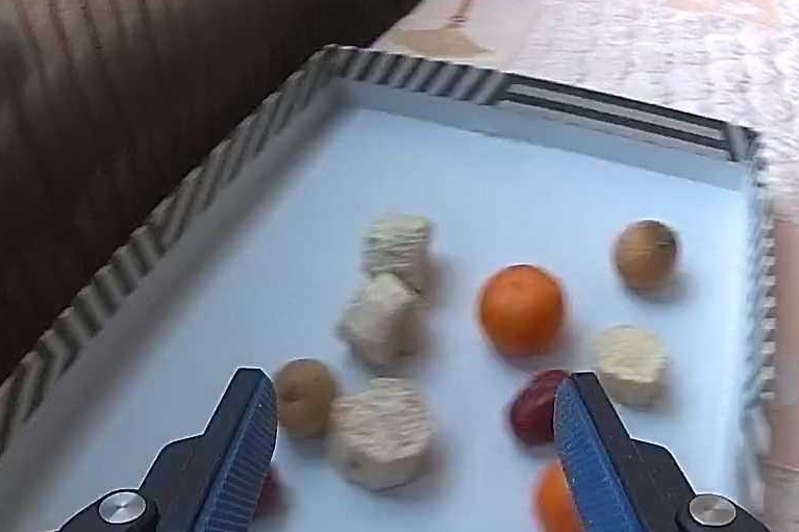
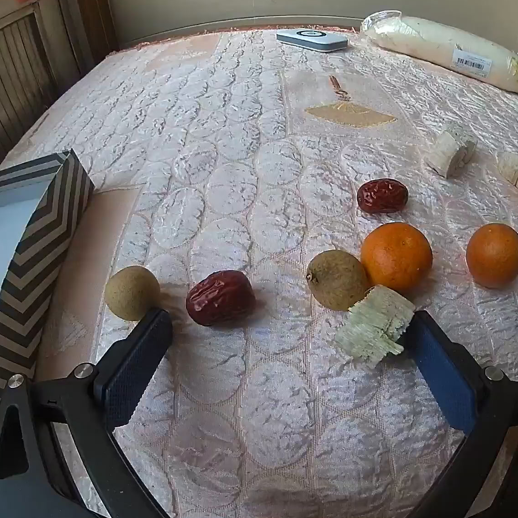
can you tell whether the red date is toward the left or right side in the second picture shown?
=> right
